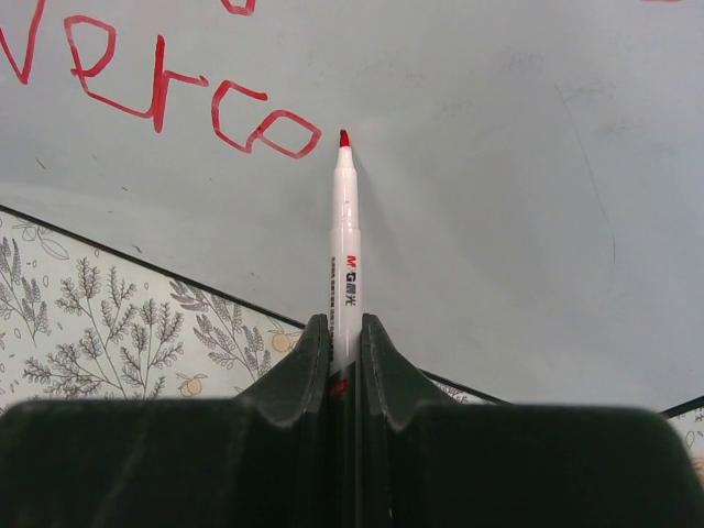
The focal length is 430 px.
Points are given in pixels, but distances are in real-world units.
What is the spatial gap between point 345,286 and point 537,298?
90 millimetres

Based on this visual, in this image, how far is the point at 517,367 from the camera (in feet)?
0.71

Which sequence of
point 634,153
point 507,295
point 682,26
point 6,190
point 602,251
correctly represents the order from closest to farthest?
point 682,26 < point 634,153 < point 602,251 < point 507,295 < point 6,190

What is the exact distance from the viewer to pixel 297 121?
0.14m

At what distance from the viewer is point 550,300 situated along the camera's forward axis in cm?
17.2

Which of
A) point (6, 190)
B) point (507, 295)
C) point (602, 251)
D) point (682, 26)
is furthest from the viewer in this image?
point (6, 190)

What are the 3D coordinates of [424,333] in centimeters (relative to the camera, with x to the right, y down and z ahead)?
(3.6, 3.3, 21.8)

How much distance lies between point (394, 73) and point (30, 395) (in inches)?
11.40

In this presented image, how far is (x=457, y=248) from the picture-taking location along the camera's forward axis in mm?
165

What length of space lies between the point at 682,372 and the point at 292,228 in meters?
0.18

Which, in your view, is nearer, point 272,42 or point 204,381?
point 272,42

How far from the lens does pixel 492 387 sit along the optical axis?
0.24m

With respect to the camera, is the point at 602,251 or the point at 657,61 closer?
the point at 657,61

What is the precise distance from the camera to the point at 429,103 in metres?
0.12

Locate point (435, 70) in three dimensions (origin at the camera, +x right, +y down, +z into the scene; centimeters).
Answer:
(2.2, -5.3, 11.5)

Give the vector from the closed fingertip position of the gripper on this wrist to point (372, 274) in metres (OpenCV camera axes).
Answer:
(0.010, -0.017, 0.045)

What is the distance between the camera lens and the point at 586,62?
0.340 ft

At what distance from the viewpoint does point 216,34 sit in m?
0.13

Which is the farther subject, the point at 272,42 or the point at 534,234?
the point at 534,234

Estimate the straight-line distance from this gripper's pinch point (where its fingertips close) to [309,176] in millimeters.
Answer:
56

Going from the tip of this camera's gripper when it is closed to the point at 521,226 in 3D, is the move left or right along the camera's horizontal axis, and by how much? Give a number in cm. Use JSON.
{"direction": "right", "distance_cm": 5.9}

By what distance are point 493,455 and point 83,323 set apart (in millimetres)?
296

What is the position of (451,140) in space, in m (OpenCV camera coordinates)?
(0.030, -0.039, 0.129)

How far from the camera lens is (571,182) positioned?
12.9 cm

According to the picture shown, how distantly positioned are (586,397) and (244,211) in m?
0.20

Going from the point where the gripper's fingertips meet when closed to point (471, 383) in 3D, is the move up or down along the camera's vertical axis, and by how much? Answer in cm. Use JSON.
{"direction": "down", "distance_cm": 4.6}

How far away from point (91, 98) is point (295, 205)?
8.8 centimetres
